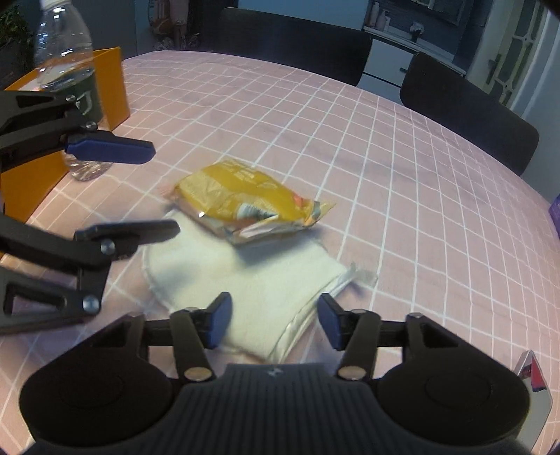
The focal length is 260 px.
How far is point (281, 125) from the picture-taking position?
34.1cm

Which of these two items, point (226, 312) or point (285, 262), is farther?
point (285, 262)

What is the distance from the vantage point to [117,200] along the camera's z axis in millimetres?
227

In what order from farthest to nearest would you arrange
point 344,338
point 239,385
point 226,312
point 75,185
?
point 75,185 → point 226,312 → point 344,338 → point 239,385

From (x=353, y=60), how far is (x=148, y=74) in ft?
1.514

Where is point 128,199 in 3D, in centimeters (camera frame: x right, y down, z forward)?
(-14.9, -3.7, 23.0)

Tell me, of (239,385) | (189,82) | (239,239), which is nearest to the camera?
(239,385)

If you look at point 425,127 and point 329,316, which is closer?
point 329,316

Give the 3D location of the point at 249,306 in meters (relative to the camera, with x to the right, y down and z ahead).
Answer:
(-0.019, 0.045, 0.166)

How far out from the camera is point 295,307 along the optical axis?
167mm

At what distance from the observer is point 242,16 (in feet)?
1.622

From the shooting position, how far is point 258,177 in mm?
208

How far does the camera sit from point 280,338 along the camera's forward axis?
6.08 inches

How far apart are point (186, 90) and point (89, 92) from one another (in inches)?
9.64

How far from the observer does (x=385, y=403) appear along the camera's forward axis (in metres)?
0.043

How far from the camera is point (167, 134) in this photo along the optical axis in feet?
0.985

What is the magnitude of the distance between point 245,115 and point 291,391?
1.198 ft

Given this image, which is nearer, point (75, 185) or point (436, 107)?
point (75, 185)

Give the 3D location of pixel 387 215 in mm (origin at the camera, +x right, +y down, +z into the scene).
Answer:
(115, -23, 263)

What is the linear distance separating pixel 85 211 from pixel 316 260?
228mm

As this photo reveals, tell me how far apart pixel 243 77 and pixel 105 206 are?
1.217 ft

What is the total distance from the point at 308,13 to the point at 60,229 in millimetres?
1804

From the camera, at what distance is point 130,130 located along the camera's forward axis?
301 millimetres
